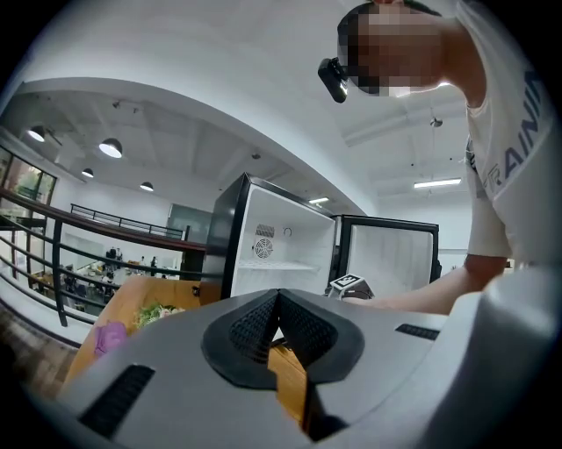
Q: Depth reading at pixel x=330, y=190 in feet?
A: 7.3
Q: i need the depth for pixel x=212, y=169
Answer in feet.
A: 11.5
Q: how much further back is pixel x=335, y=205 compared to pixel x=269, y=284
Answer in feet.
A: 12.9
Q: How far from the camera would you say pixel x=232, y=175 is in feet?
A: 12.5
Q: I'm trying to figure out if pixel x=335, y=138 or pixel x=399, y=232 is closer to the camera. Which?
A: pixel x=399, y=232
